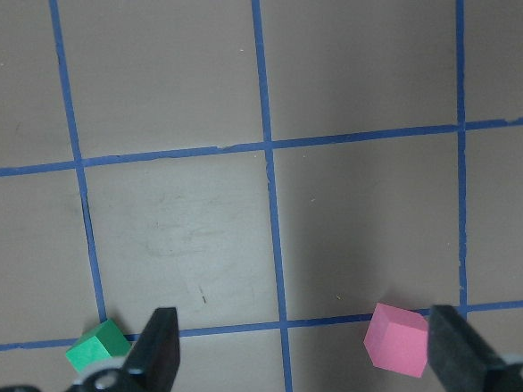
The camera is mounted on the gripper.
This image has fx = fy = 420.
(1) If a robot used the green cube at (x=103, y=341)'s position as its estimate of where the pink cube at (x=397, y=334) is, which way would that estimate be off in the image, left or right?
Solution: Left
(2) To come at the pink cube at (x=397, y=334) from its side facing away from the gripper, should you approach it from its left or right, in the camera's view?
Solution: Right
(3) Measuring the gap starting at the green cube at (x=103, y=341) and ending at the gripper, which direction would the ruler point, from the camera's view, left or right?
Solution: Right
